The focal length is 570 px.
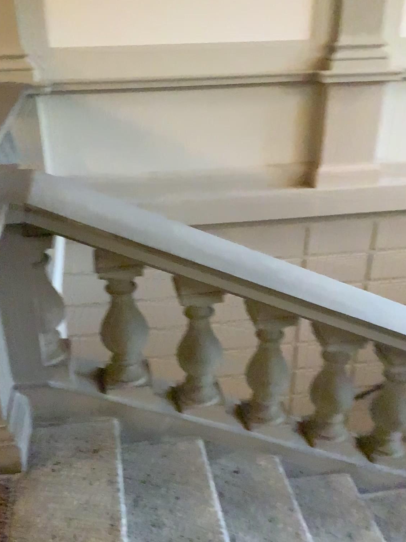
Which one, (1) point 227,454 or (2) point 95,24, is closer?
(1) point 227,454

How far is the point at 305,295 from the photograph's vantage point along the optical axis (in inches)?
82.7

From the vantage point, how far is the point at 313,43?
172 inches

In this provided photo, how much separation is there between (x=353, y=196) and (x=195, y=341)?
9.77 feet

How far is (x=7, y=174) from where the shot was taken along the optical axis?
1.87m

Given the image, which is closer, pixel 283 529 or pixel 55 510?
pixel 55 510

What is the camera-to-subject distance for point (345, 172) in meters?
4.76

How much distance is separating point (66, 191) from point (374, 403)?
164 centimetres

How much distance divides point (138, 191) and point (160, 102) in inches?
27.4

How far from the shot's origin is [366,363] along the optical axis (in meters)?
2.46

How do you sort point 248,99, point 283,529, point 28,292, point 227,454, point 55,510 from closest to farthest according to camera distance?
1. point 55,510
2. point 28,292
3. point 283,529
4. point 227,454
5. point 248,99

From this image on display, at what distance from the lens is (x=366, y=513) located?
2414mm

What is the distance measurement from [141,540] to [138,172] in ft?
10.4

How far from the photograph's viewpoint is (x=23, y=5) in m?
3.86

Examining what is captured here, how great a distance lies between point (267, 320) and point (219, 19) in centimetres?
284

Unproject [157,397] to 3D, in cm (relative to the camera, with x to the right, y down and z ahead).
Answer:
(-18, 50, 224)

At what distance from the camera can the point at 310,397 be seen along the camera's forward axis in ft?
8.74

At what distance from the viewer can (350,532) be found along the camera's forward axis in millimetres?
2268

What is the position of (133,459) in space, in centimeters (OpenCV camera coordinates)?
(-27, 73, 218)

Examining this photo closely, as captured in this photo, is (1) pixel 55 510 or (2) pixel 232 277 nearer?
(1) pixel 55 510

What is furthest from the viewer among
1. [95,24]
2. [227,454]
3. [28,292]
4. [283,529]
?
[95,24]

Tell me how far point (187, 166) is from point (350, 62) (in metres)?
1.48

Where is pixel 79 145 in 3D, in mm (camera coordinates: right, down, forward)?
(-953, -971, 4376)
